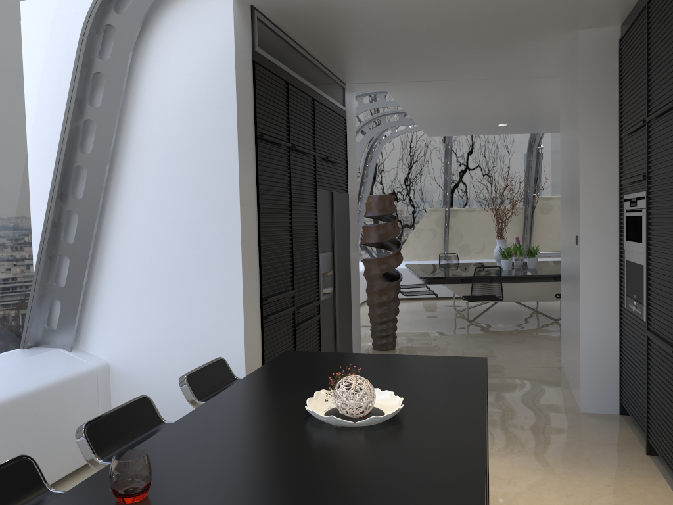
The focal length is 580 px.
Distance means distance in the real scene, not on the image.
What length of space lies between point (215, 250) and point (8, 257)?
1.24 meters

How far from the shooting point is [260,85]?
12.5ft

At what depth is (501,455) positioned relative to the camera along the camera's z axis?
3.72 meters

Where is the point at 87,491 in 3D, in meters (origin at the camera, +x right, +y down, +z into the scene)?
(-0.62, 0.59, 1.44)

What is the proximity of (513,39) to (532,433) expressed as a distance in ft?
9.72

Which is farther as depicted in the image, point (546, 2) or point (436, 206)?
point (436, 206)

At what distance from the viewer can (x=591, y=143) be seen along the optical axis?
172 inches

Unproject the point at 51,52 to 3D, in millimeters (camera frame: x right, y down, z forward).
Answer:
(-1658, -1161, 3391)

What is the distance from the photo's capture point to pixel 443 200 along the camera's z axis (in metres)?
11.2

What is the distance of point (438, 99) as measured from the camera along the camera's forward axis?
6.73 m

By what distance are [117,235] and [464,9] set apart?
8.92ft

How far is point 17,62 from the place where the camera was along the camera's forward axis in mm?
3191

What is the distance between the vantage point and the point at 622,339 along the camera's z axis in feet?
14.3

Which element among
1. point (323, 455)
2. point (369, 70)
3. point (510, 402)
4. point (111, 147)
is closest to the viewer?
point (323, 455)

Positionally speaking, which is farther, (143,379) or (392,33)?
(392,33)

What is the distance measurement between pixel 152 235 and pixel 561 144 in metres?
4.03

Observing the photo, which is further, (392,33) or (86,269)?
(392,33)

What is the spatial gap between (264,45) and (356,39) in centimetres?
72

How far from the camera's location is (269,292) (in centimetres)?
393

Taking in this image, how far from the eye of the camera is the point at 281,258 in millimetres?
4157

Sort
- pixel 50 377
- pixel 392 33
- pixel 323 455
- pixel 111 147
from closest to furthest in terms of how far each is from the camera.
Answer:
pixel 323 455 → pixel 50 377 → pixel 111 147 → pixel 392 33

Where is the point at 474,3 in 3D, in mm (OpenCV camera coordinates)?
(896, -1610, 3773)

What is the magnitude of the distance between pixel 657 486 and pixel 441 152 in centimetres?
831
